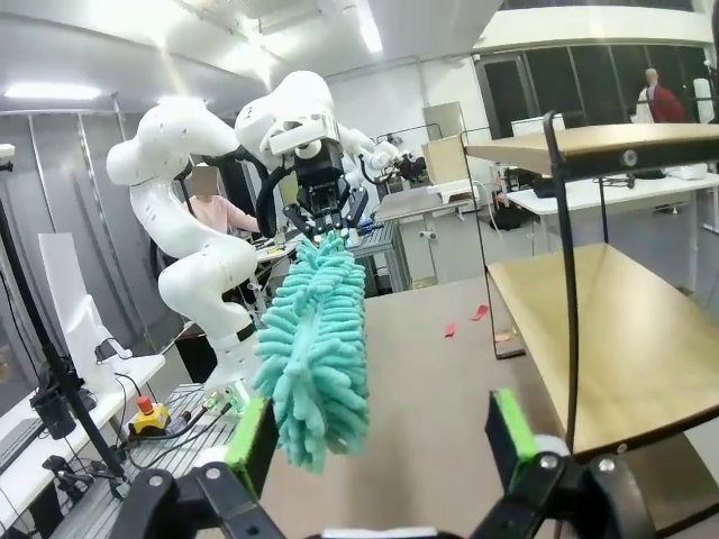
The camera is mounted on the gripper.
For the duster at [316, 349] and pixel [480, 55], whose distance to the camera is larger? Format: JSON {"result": "pixel [480, 55]"}
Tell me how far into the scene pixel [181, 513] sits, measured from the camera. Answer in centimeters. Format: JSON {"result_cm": 8.5}
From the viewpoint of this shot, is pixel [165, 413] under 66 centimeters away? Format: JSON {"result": false}
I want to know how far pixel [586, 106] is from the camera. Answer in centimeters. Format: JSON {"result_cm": 555.5}
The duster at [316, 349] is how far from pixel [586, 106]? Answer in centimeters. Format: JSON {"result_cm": 718.0}
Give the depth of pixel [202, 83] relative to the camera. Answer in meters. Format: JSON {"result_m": 3.747}
